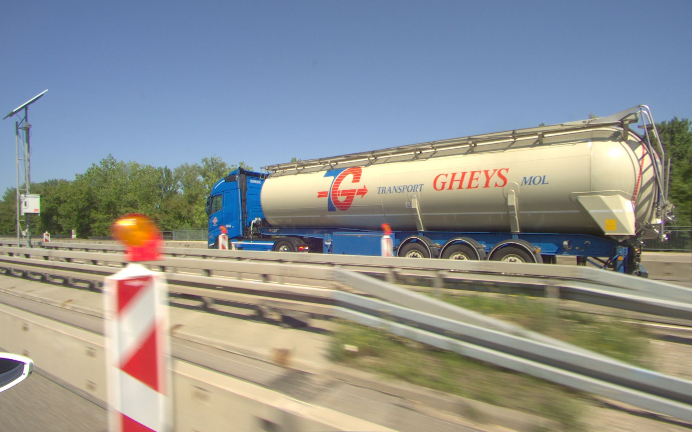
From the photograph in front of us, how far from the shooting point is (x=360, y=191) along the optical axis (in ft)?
36.8

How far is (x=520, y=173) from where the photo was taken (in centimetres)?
843

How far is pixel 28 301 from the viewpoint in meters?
7.23

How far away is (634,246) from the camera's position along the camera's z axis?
7.54 m

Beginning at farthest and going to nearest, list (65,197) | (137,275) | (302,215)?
(65,197) → (302,215) → (137,275)

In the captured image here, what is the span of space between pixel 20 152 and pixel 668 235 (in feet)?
69.3

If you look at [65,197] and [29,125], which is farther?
[65,197]

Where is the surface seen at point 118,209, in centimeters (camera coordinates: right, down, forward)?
(-3393, -185, 5255)

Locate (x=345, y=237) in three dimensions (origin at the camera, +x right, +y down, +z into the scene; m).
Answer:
(-0.05, 0.47, 11.64)

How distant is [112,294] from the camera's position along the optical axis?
24.2ft

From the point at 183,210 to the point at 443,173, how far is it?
3780 cm

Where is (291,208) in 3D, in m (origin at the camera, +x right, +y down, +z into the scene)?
(-2.06, -0.51, 13.27)

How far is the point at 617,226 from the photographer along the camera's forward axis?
25.3ft

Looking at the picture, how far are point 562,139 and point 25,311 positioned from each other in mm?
11477

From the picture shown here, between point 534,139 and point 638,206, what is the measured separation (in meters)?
2.56

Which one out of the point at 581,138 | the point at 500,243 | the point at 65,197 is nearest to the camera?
the point at 581,138

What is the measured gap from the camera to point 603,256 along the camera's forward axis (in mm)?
7891

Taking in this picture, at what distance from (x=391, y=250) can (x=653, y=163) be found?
19.2 ft

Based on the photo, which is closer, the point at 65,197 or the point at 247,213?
the point at 247,213

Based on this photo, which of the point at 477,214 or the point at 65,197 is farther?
the point at 65,197

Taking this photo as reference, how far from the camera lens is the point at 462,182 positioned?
925 centimetres

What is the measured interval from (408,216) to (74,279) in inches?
361

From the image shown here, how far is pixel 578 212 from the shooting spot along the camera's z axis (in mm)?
7894
